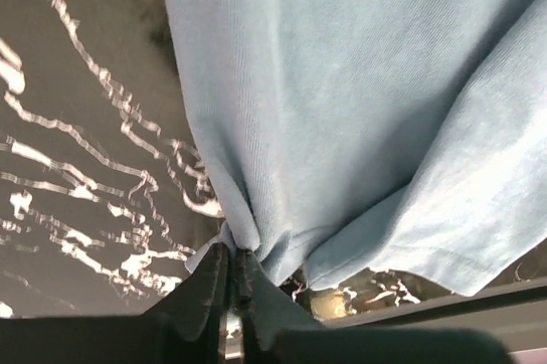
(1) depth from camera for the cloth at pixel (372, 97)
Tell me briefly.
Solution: About 14.6 cm.
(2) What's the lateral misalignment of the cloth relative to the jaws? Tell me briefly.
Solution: Roughly 5.1 cm right.
